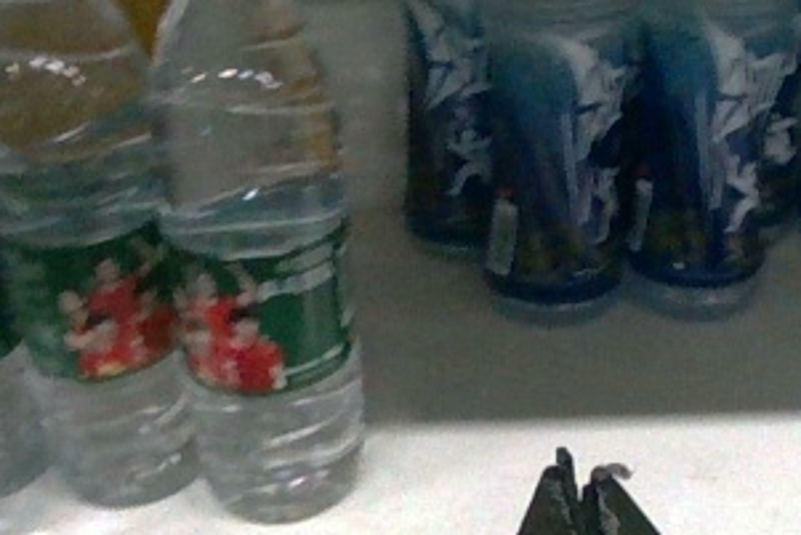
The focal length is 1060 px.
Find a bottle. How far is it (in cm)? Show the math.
Position in the image: (246, 118)
Edge pixels: (164, 210), (344, 192)
Span in pixels = sqrt((344 - 164)^2 + (210 - 192)^2) = 181 px
Actual span ≈ 5.8 cm
Depth = focal length * actual span / span in pixels = 1060 * 5.8 / 181 = 34.0 cm
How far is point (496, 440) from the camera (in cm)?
44.1
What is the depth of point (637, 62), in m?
0.47
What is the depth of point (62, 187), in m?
0.34
